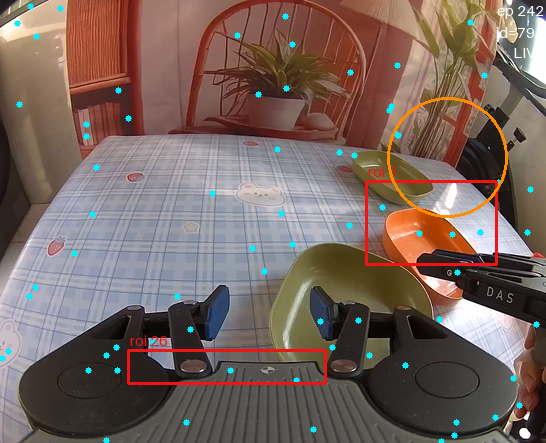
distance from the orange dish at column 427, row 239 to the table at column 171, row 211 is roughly 36.2 centimetres
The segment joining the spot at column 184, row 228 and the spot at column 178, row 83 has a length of 40.7 centimetres.
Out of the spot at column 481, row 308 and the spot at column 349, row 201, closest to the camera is the spot at column 481, row 308.
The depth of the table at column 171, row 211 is 30.3 centimetres.
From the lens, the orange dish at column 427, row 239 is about 33.0 centimetres away.
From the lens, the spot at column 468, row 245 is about 28.8 centimetres away.
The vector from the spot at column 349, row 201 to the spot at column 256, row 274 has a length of 20.3 centimetres.
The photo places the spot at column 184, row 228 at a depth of 28.7 centimetres.
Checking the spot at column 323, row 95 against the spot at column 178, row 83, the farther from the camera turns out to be the spot at column 323, row 95.
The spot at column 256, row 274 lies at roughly 25.4 centimetres from the camera.
